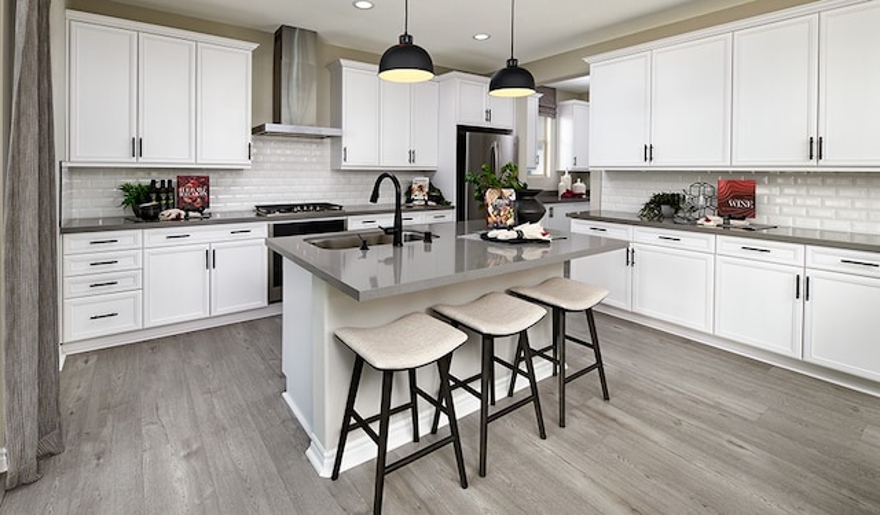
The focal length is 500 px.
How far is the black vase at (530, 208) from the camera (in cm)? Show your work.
Edge pixels: (530, 189), (530, 223)
Real span ≈ 21.1 cm
Apparent span = 223 − 189 = 34 px
Distance from the camera = focal length × real span / apparent span = 500 × 21.1 / 34 = 310.3 cm
